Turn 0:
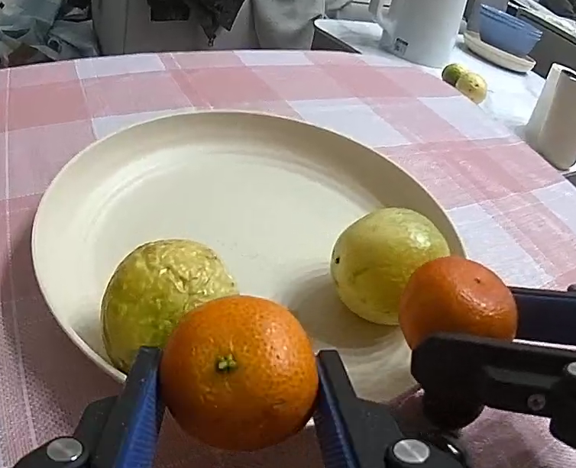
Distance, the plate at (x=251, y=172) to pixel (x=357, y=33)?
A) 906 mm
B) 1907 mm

A

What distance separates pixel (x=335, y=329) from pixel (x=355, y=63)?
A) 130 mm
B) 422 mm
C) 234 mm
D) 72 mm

B

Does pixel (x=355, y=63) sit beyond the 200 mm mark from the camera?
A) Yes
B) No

A

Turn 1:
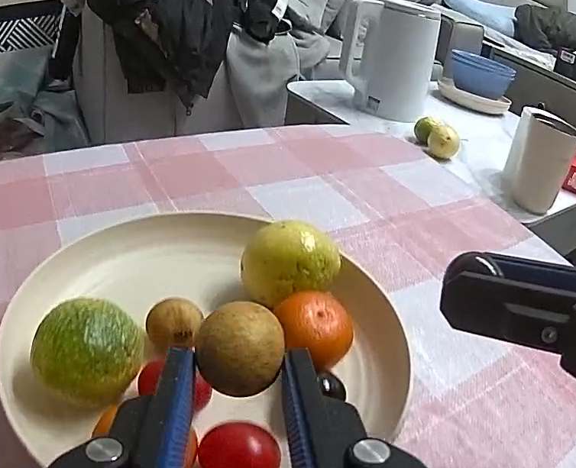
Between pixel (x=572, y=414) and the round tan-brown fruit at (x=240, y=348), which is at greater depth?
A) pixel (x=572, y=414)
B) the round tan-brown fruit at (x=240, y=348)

A

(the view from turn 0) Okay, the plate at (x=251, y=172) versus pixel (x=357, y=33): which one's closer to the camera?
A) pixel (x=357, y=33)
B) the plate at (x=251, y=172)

B

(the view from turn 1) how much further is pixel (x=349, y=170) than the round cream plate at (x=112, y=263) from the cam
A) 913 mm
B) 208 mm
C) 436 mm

B

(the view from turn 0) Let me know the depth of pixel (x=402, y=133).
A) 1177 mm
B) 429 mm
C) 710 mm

B

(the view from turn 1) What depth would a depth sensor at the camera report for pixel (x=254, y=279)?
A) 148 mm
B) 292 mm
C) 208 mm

B

